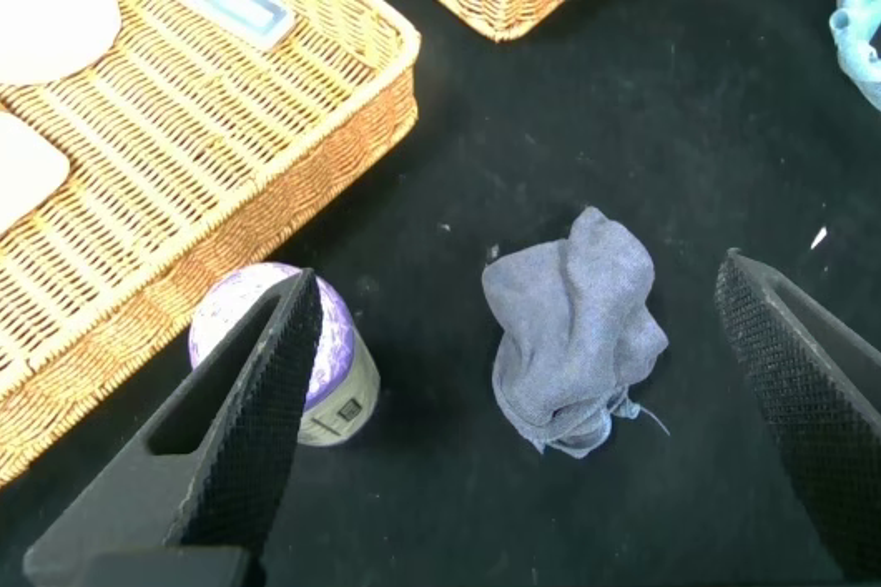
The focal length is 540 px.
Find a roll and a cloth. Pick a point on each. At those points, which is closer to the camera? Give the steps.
Roll: at (338, 396), depth ≈ 22.0 cm
Cloth: at (577, 333), depth ≈ 26.9 cm
Compare the depths: 22.0 < 26.9
Closer to the camera: roll
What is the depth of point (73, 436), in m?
0.288
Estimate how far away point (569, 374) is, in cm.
26.4
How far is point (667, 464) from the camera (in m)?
0.307
